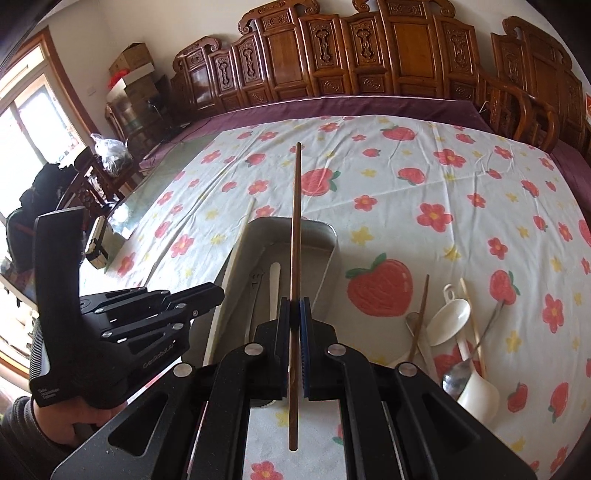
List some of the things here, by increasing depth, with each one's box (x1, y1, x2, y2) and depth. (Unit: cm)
metal spoon: [441, 300, 505, 400]; 15.2 cm
white plastic spoon: [388, 298, 471, 368]; 18.9 cm
metal spoon: [406, 312, 438, 383]; 19.2 cm
gray metal tray: [182, 217, 340, 367]; 32.0 cm

